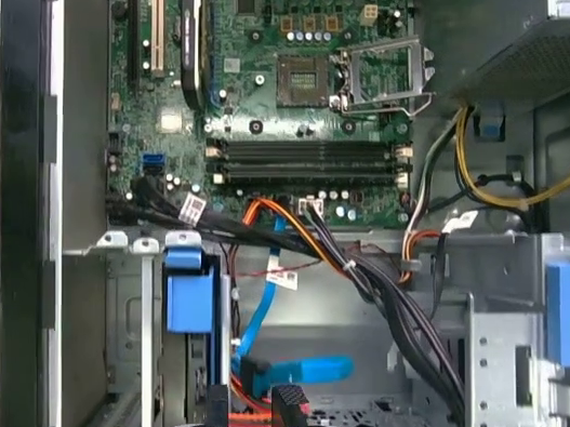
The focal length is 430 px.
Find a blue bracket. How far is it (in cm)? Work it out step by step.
Location: (559, 272)
Edge pixels: (559, 263), (559, 362)
Size in the image = 362 − 263 = 99 px
True size ≈ 4.5 cm
Distance = focal length × true size ÷ size in the image = 430 × 4.5 ÷ 99 = 19.5 cm
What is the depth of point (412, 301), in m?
0.276
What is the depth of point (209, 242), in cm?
28.9
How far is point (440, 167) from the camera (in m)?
0.356
